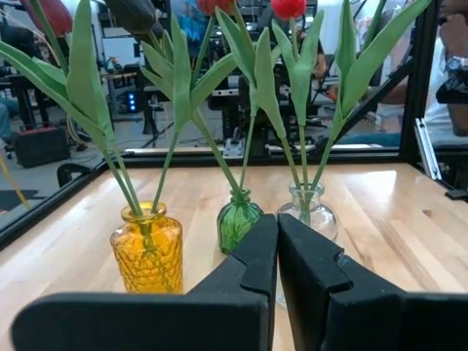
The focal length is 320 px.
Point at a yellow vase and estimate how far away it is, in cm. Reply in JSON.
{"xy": [145, 240], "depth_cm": 31.6}
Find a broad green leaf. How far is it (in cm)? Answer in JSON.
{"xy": [267, 98], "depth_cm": 25.7}
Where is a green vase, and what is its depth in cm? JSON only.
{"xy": [241, 213], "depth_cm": 41.0}
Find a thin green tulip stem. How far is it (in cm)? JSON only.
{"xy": [196, 73], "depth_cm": 28.4}
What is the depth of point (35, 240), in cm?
47.1
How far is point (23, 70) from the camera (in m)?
0.21
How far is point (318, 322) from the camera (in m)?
0.07
